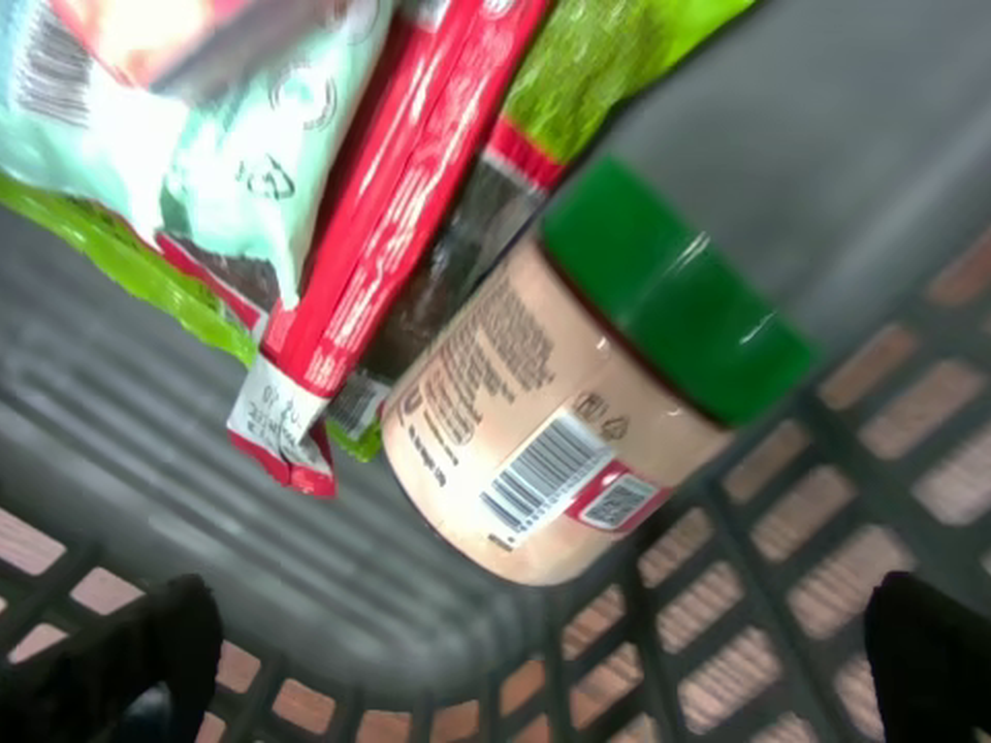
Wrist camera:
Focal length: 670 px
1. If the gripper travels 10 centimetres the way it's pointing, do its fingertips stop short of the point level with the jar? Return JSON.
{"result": false}
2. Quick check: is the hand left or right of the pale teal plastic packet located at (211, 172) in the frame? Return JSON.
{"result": "right"}
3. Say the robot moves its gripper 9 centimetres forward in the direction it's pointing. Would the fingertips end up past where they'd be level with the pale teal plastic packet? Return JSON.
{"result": true}
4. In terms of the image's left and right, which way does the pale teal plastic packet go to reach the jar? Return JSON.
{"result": "right"}
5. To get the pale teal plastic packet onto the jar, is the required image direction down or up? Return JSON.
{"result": "down"}
